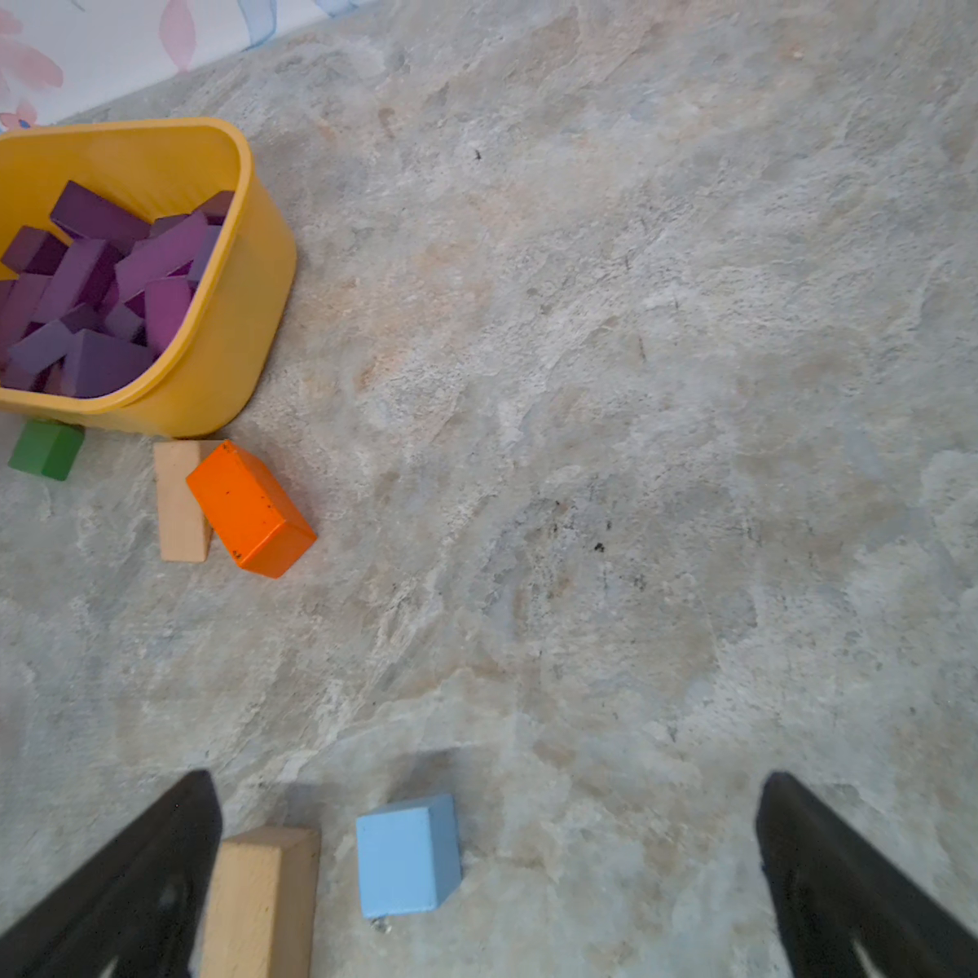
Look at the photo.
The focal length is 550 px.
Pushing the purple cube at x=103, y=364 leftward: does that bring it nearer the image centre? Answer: no
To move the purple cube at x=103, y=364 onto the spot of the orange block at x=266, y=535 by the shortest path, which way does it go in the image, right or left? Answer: right
